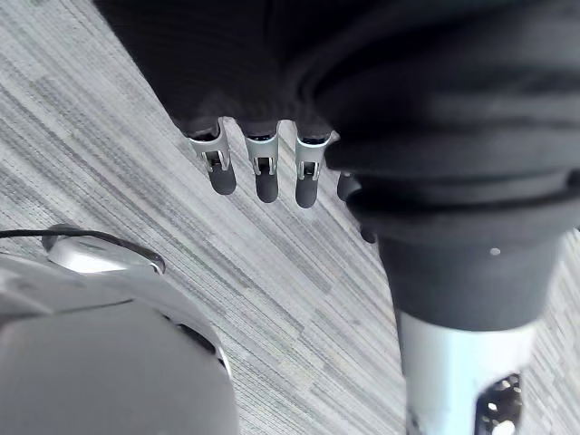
<question>which one closer to camera, point (27,406) or point (205,146)?</question>
<answer>Point (27,406)</answer>
<question>How do point (216,51) and point (290,221) compare, which is closer to the camera?</question>
<answer>Point (216,51)</answer>
<question>Which is closer to where the photo was taken from, point (20,358) or point (308,64)?</question>
<answer>Point (308,64)</answer>
<question>Length of the straight line joining point (205,146) and point (41,338) (centimeters)?</question>
<answer>About 10.5 centimetres</answer>
<question>Find the depth of point (41,338). Give it in centimeters.</question>
<answer>About 10.4 centimetres</answer>
<question>What distance separates point (290,221) from point (27,406) (centimeters)?</question>
<answer>About 59.9 centimetres</answer>
<question>Determine the distance from point (20,358) to point (308,64). Give it in centimeters.</question>
<answer>About 13.1 centimetres</answer>
